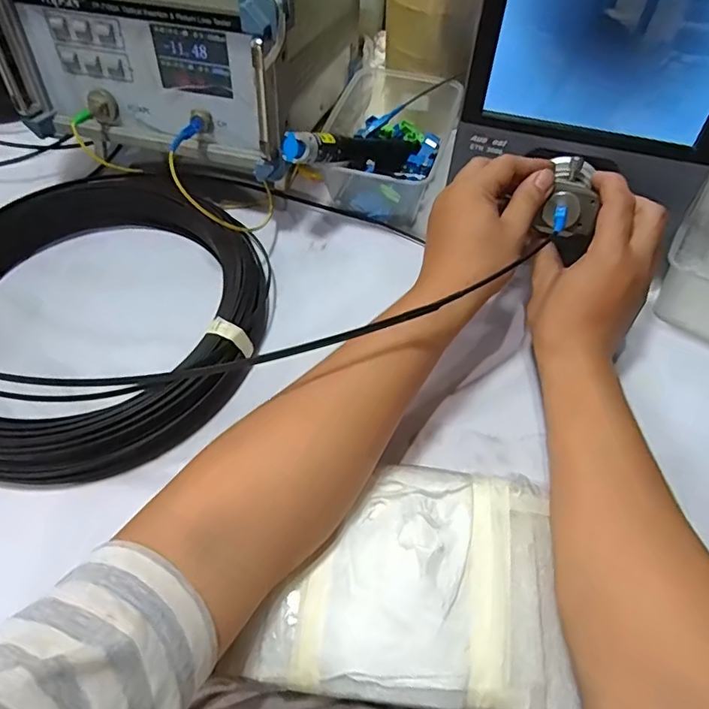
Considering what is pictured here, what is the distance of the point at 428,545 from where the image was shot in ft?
1.036

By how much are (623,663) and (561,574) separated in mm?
61

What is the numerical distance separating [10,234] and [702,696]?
0.628 metres

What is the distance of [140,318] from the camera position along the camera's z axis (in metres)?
0.493

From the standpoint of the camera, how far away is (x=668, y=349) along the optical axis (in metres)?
0.442

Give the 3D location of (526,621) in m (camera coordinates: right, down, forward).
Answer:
(0.104, 0.162, 0.308)

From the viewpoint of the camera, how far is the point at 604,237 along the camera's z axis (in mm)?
369

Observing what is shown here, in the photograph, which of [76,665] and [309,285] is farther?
[309,285]

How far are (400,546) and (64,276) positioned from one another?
1.362 ft

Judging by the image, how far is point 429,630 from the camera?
29.7cm

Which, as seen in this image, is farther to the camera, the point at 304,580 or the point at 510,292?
the point at 510,292

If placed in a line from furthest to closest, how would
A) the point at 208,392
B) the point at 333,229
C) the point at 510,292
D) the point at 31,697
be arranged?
the point at 333,229 → the point at 510,292 → the point at 208,392 → the point at 31,697

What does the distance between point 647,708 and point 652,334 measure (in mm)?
304

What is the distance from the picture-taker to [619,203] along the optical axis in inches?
14.39

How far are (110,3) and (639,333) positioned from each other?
53.9cm

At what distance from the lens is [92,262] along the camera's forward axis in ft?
1.676

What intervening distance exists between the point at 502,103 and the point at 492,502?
31.7cm

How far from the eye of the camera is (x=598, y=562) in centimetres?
30.1

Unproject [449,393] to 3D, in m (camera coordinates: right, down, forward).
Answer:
(0.081, 0.033, 0.431)

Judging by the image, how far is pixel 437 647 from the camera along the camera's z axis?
0.964ft

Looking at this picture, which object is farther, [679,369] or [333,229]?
[333,229]

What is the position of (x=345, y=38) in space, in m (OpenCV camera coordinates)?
(-0.011, -0.359, 0.577)

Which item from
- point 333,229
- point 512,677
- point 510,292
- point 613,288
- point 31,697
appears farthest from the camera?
point 333,229
